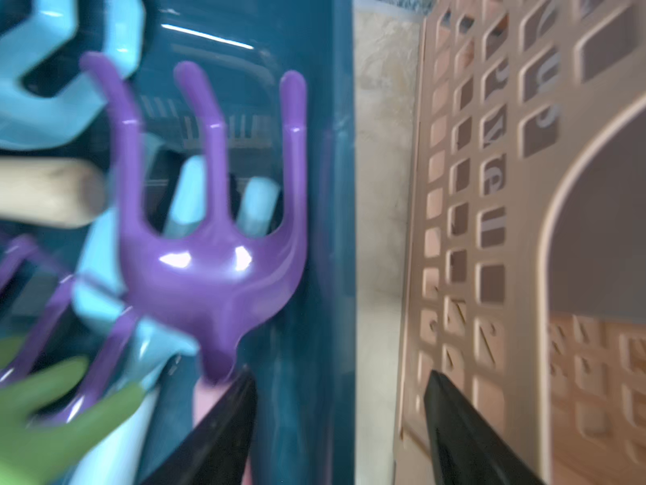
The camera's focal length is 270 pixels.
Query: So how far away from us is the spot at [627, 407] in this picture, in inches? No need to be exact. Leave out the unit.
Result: 5
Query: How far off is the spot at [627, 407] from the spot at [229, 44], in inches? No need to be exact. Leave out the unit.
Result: 11
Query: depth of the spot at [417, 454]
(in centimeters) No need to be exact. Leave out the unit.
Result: 15
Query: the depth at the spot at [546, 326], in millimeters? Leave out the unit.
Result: 87
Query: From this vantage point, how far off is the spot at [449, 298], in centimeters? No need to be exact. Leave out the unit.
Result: 14
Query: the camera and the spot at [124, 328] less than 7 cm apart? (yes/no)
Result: No
